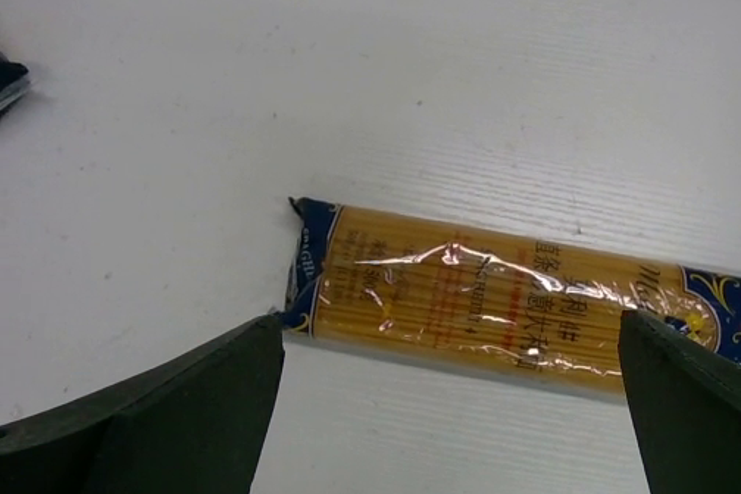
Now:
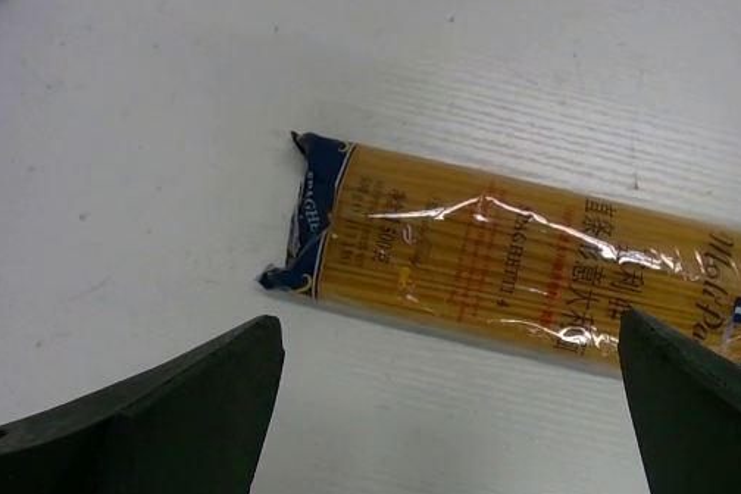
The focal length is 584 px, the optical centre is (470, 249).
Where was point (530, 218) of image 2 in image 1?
[489, 259]
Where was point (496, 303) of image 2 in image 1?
[465, 331]
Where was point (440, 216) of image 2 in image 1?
[415, 261]
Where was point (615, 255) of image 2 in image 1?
[562, 286]
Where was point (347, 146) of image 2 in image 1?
[336, 207]
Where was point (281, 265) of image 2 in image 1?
[281, 309]
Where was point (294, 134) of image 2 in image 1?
[291, 199]
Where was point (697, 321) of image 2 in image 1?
hidden
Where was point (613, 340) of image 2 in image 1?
[566, 358]
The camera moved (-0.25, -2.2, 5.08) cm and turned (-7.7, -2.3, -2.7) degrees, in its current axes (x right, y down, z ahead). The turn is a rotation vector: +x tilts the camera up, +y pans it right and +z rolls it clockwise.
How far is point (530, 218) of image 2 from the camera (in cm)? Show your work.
Match in image 1: (489, 259)
Lens distortion: small
Corrected for the turn = (489, 259) rotated by (7.7, 2.3, 2.7) degrees = (514, 182)
Disparity in y = 182 - 218 = -36 px
Pixels from centre = 182 - 249 = -67 px
Depth = (focal length · move down - pixels from centre · move ahead) / disparity = (584 · (-2.2) - (-67) · 5.08) / (-36) = (-1284.8 - (-340.36)) / (-36) = -944.44 / (-36) = 26.2 cm
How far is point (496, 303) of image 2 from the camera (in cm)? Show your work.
Match in image 1: (465, 331)
Lens distortion: small
Corrected for the turn = (465, 331) rotated by (7.7, 2.3, 2.7) degrees = (486, 252)
Disparity in y = 252 - 303 = -51 px
Pixels from centre = 252 - 249 = 3 px
Depth = (focal length · move down - pixels from centre · move ahead) / disparity = (584 · (-2.2) - 3 · 5.08) / (-51) = (-1284.8 - 15.24) / (-51) = -1300.04 / (-51) = 25.5 cm
